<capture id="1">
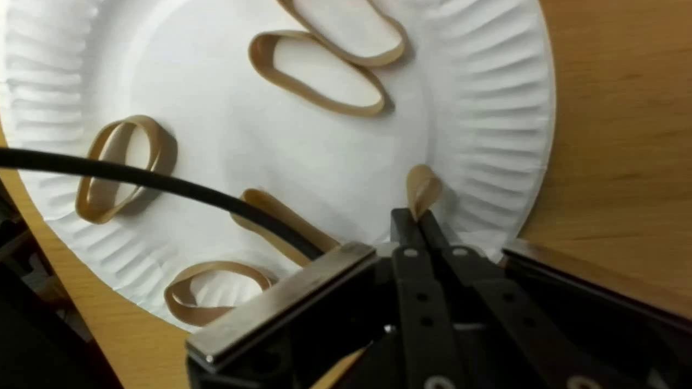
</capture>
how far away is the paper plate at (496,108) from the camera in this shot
0.162 m from the camera.

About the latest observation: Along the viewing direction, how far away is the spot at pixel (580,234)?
0.193 m.

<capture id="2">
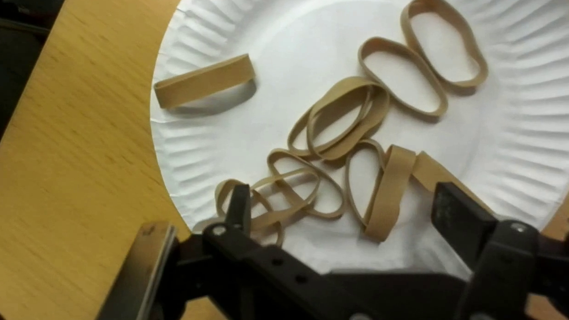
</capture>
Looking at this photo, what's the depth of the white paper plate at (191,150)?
Around 0.208 m.

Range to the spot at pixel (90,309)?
Depth: 0.250 m.

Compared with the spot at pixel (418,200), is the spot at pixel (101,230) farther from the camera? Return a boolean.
True

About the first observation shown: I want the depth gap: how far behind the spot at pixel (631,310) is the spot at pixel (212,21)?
The spot at pixel (212,21) sits 0.056 m further back.

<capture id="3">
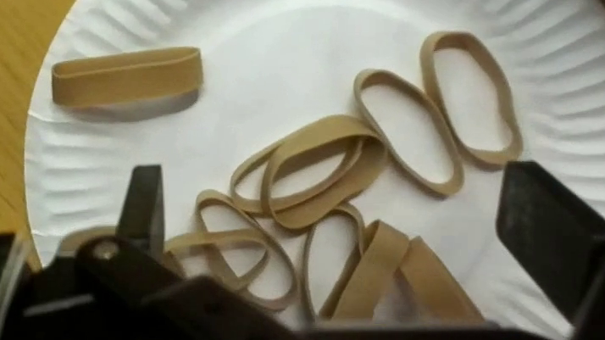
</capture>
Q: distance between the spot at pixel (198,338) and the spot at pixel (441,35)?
Roughly 0.174 m in a straight line.

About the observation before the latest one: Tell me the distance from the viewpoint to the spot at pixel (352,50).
Close to 0.184 m.

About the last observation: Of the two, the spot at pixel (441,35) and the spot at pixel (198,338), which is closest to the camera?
The spot at pixel (198,338), by the look of it.

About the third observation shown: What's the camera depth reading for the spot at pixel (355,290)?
Maybe 0.250 m.

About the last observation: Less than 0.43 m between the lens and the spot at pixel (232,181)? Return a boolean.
True

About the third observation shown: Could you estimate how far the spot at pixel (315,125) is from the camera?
Looks like 0.240 m.

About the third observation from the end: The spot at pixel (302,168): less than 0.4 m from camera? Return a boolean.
True

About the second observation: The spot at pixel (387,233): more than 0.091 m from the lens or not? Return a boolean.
True

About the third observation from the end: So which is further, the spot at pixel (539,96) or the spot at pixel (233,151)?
The spot at pixel (233,151) is deeper.

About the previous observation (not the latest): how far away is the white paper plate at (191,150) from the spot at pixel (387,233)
roughly 0.127 m

